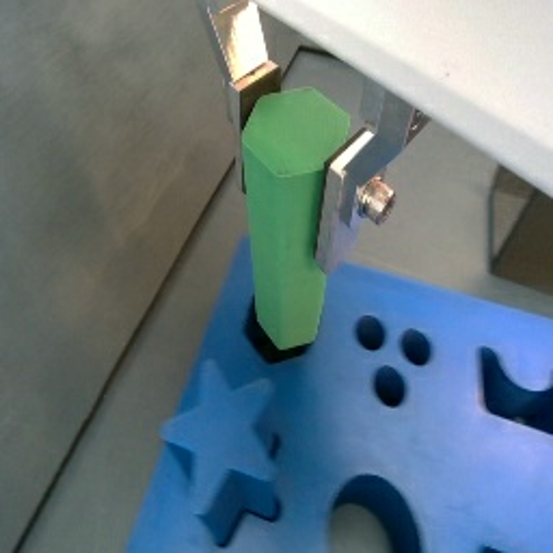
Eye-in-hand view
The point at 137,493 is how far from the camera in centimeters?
21.0 cm from the camera.
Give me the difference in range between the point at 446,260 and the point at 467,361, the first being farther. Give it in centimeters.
Estimated 9.9 cm.
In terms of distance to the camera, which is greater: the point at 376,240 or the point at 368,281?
I think the point at 376,240.
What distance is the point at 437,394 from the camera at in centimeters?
18.3 cm from the camera.
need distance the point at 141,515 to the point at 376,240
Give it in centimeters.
roughly 24.0 cm
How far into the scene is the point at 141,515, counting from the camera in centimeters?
I'd say 15.9 cm.
